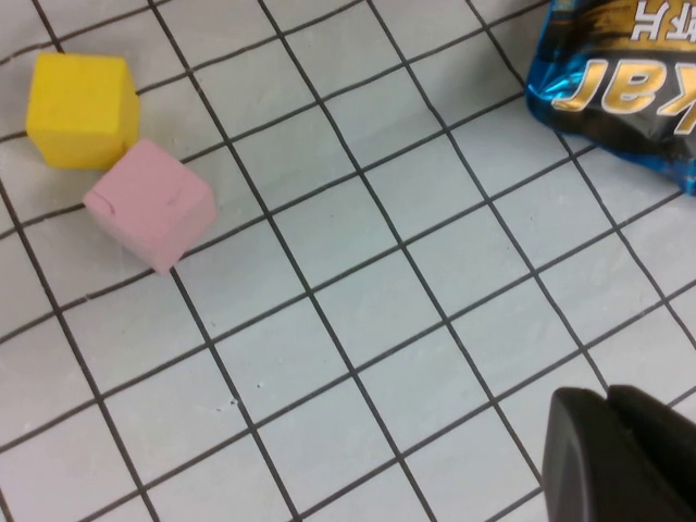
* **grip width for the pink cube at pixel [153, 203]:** 4.5 centimeters.
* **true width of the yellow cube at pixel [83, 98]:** 4.6 centimeters.
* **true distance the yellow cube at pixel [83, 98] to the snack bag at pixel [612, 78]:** 22.2 centimeters.
